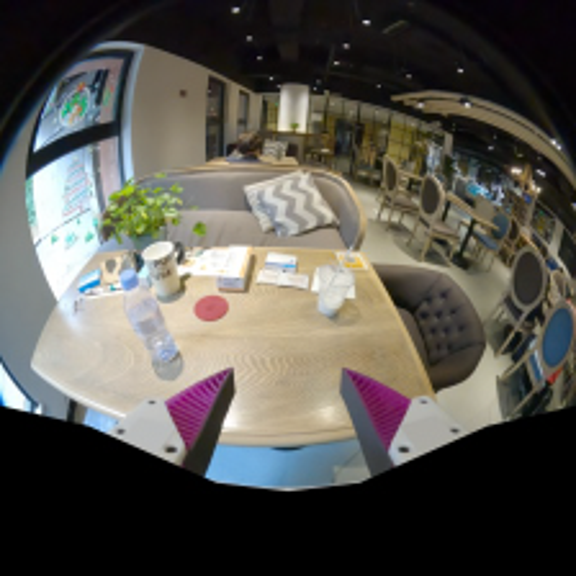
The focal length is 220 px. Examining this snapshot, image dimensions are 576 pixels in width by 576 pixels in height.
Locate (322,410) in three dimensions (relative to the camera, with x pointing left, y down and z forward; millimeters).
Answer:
(-62, 229, 369)

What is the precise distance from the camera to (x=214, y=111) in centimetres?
294.8

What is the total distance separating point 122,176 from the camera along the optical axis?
4.667 feet

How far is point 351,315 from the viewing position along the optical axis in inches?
22.33

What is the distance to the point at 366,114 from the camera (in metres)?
4.299

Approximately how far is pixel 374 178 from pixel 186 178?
503.5cm

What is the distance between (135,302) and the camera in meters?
0.302

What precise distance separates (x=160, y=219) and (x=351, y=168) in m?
5.889

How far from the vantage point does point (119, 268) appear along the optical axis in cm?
60.5

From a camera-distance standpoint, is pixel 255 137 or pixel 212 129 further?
pixel 212 129

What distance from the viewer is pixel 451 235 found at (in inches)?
79.20

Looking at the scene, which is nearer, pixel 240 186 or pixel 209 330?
pixel 209 330

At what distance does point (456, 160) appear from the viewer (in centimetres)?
406.5

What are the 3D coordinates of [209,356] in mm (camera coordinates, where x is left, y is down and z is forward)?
(169, 147, 439)

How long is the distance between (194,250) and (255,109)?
5752 mm

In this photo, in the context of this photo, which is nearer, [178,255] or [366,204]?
[178,255]

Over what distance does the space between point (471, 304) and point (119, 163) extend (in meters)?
2.634

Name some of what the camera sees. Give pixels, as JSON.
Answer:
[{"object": "glass", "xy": [333, 291]}, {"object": "water bottle", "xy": [153, 320]}]
